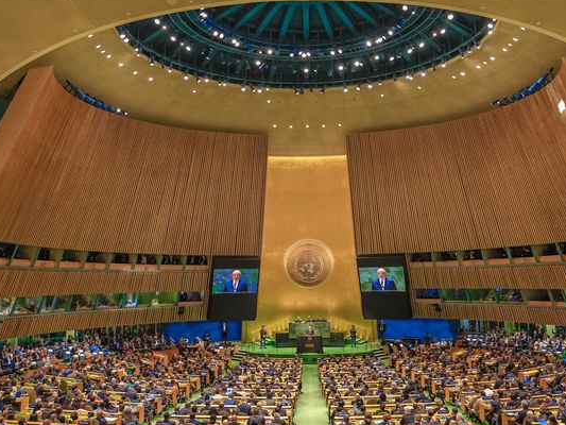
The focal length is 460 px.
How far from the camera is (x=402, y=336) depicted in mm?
25894

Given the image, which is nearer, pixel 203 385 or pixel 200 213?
pixel 203 385

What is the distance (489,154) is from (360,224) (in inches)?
281

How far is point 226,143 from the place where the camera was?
2397 cm

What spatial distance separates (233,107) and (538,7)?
1534 centimetres

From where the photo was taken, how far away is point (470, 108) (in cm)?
2116

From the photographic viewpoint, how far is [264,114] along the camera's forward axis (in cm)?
2330

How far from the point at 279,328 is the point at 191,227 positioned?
8558 mm

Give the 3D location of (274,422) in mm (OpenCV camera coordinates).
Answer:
(-179, 4633, 10200)

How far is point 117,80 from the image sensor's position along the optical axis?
19.5 m

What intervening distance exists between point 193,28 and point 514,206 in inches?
590

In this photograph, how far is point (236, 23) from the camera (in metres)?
19.5

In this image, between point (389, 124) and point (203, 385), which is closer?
point (203, 385)

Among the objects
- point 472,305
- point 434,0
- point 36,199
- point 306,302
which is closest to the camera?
point 434,0

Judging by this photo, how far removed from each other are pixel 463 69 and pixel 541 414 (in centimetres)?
1349

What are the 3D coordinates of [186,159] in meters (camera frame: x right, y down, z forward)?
(-4.69, -2.56, 23.04)

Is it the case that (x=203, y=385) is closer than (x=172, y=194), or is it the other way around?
(x=203, y=385)

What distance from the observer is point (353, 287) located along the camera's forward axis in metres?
27.6

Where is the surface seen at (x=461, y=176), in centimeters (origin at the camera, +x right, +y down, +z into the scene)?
(829, -166, 2092)

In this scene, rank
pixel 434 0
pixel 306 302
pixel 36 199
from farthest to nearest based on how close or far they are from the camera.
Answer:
pixel 306 302, pixel 36 199, pixel 434 0

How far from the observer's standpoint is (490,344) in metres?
23.1

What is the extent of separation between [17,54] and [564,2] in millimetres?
12509

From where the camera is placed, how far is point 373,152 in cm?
2337
